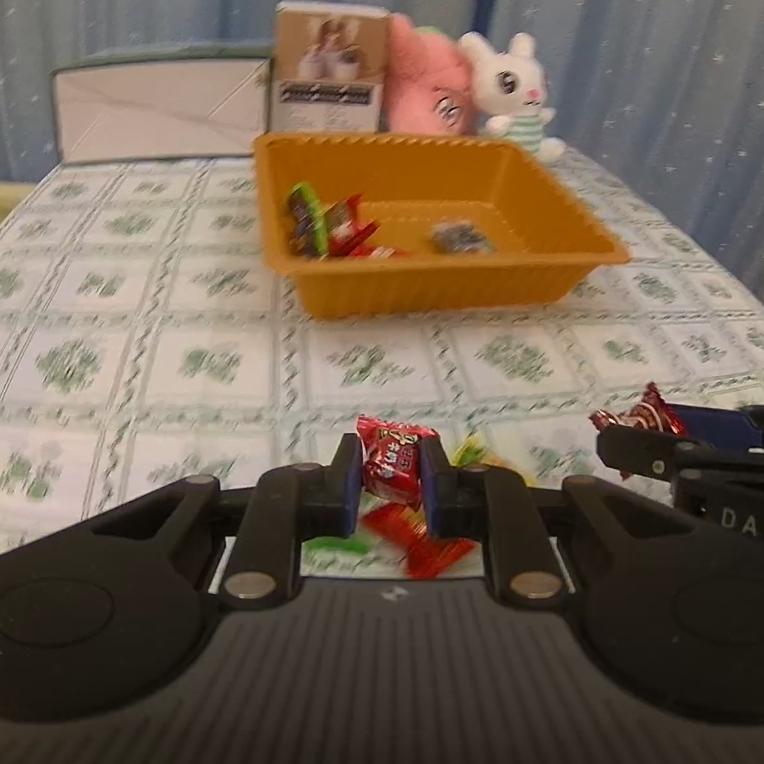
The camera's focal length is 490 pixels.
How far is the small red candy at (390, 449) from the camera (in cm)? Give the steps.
Physical size ≈ 2.4 cm
Endpoints: (380, 498), (397, 422)
Size in the image = √((397 - 380)² + (498 - 422)²) = 78 px
Depth = focal length · physical size / size in the image = 490 · 2.4 / 78 = 15.1 cm
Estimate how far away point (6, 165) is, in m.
0.884
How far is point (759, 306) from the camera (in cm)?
45.4
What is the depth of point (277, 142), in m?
0.411
